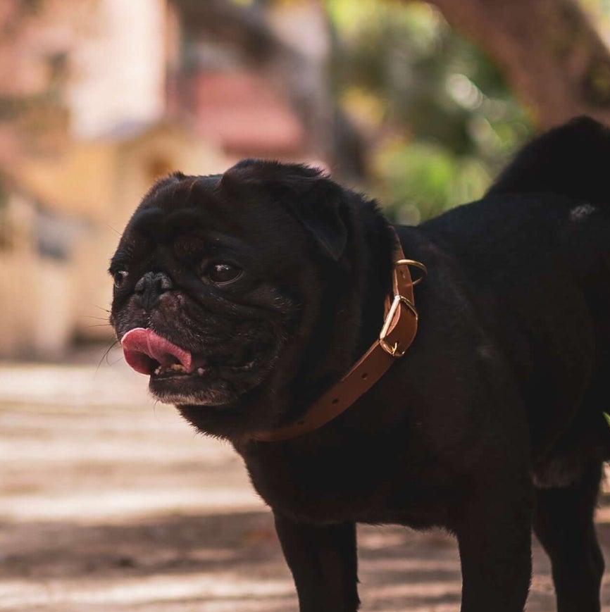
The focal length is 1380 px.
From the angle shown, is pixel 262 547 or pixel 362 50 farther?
pixel 362 50

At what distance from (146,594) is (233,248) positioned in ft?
6.36

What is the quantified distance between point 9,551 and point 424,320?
286 centimetres

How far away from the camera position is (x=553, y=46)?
8.32 meters

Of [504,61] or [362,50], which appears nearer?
[504,61]

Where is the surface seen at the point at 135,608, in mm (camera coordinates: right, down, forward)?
(-516, 922, 4162)

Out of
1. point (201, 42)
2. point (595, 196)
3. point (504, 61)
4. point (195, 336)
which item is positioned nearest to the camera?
point (195, 336)

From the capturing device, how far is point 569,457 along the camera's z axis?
3.35 m

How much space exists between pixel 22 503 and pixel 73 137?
69.3 feet

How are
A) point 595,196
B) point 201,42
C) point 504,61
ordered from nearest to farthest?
point 595,196 → point 504,61 → point 201,42

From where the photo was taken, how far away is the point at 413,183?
2321 cm

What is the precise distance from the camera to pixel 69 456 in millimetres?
8385

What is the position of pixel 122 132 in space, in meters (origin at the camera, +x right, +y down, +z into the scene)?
(-3.54, -3.38, 26.61)

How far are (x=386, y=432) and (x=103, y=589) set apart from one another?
2063 mm

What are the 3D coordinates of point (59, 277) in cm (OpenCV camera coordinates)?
(-389, -45, 2168)

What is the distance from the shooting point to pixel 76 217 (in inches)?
965

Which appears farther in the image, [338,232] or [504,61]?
[504,61]

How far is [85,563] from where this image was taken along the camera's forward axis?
4.98 m

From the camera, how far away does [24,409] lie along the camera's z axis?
11.2 metres

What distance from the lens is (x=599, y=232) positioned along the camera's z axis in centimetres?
335

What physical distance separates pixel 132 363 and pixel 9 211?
15425 mm

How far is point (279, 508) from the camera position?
284cm

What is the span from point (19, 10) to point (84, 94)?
16612 mm
